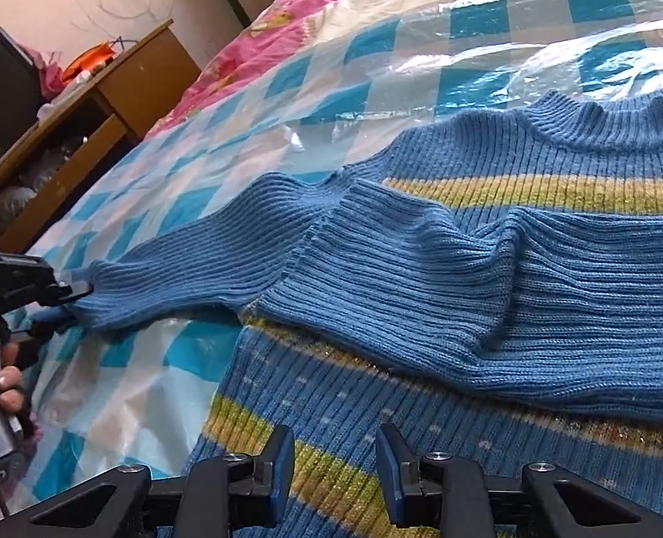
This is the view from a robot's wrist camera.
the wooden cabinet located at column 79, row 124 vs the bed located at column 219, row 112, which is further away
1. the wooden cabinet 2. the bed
1
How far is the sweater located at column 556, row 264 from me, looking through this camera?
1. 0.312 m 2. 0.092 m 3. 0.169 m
3
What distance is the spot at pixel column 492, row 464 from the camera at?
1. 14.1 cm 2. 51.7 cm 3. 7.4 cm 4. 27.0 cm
1
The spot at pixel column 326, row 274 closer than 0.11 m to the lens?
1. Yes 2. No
2
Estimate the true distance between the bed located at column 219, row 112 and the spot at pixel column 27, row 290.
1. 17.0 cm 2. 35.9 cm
2
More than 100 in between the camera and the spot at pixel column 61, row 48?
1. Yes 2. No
2
